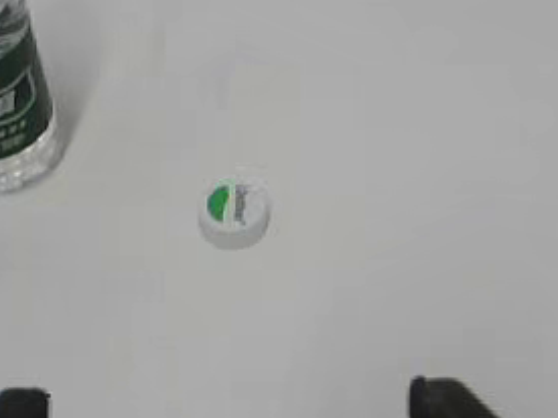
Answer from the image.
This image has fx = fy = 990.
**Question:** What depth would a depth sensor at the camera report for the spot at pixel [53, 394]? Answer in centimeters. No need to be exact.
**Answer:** The spot at pixel [53, 394] appears at a camera distance of 40 cm.

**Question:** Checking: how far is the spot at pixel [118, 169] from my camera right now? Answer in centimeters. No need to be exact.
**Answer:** The camera is separated from the spot at pixel [118, 169] by 48 cm.

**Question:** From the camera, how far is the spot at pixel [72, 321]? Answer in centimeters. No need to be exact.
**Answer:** The camera sees the spot at pixel [72, 321] at a depth of 42 cm.

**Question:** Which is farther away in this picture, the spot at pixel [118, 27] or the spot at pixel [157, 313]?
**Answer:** Comparing the spot at pixel [118, 27] with the spot at pixel [157, 313], the object at greater depth is the spot at pixel [118, 27].

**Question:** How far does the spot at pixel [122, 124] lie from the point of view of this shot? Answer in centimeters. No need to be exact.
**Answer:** The scene depth at the spot at pixel [122, 124] is 50 cm.

